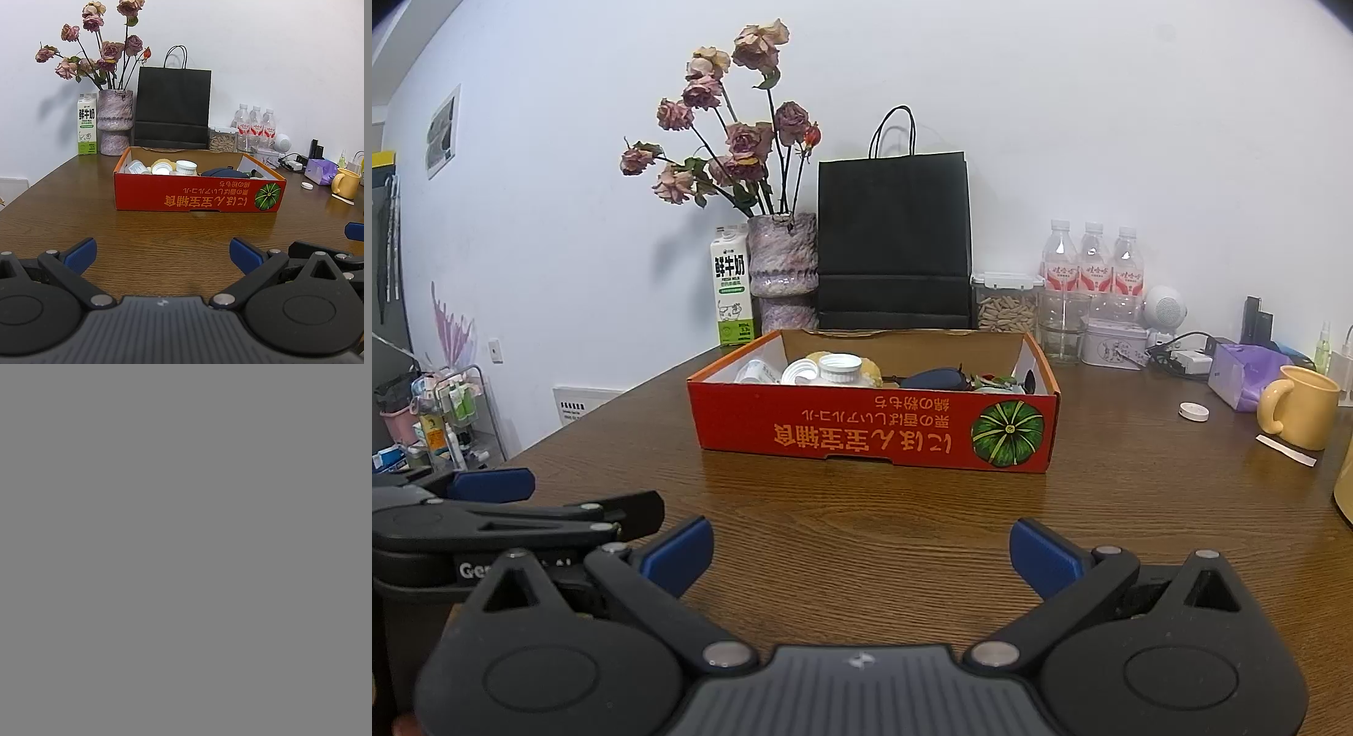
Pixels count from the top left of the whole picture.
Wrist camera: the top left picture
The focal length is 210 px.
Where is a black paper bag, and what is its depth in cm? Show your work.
Location: (172, 108)
Edge pixels: (135, 106), (209, 108)
Size in the image = sqrt((209 - 135)^2 + (108 - 106)^2) = 74 px
Actual size: about 25.4 cm
Distance = focal length * actual size / size in the image = 210 * 25.4 / 74 = 72.1 cm
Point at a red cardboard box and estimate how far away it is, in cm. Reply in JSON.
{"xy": [199, 196], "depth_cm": 36.6}
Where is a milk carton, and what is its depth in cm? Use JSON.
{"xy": [86, 124], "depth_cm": 72.2}
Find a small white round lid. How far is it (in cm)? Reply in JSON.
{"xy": [306, 186], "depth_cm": 54.2}
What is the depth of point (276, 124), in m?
0.76
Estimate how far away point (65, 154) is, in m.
0.87
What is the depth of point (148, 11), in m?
0.63
